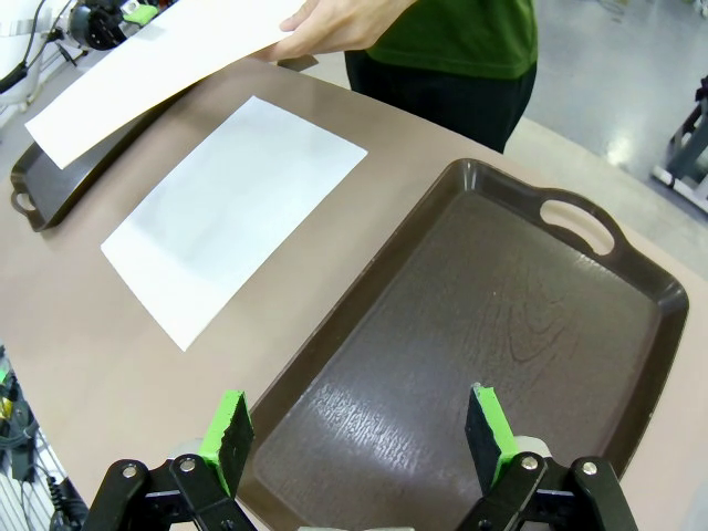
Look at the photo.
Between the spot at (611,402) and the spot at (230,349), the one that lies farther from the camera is the spot at (230,349).
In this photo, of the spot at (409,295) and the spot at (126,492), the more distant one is the spot at (409,295).
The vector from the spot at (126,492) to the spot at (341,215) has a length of 0.357 meters.
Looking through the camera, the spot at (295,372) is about 0.326 meters away.
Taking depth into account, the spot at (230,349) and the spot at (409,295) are 0.177 meters apart.
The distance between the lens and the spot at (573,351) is 0.313 meters.
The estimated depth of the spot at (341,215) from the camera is 0.412 meters.
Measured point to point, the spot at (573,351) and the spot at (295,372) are 0.243 meters apart.
